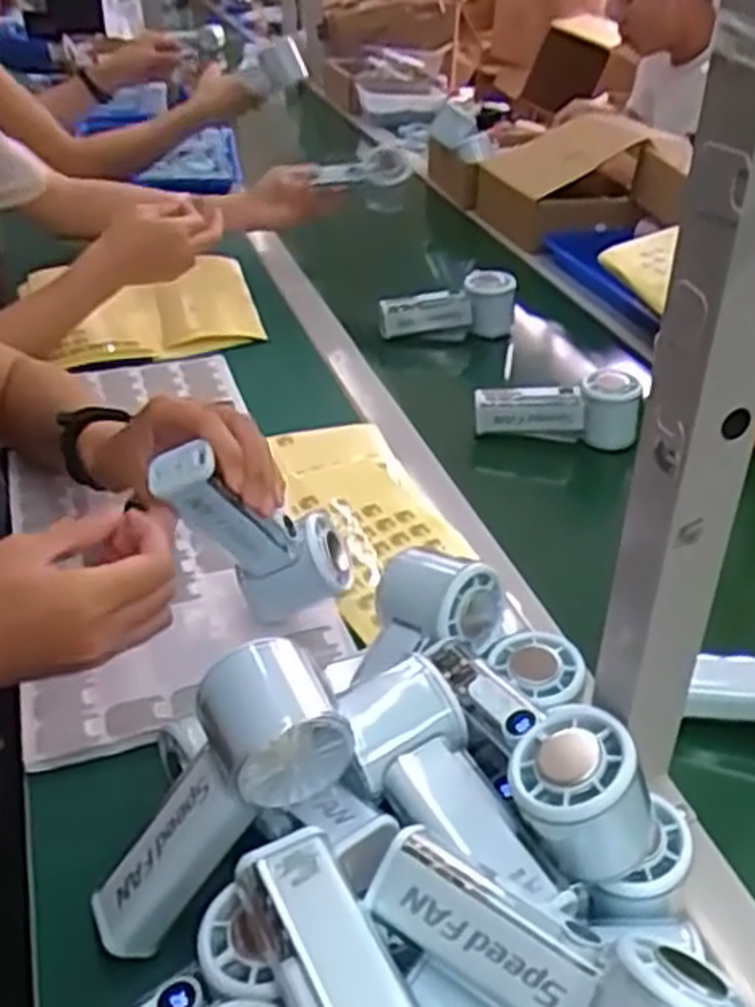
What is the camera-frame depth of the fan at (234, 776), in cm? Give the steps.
Edge pixels: (92, 910), (328, 687)
Physical size parallel to the image plane ≈ 15.0 cm
Size in the image = sqrt((328 - 92)^2 + (910 - 687)^2) = 325 px
Focal length ≈ 940 px
Distance = focal length * physical size / size in the image = 940 * 15.0 / 325 = 43.4 cm
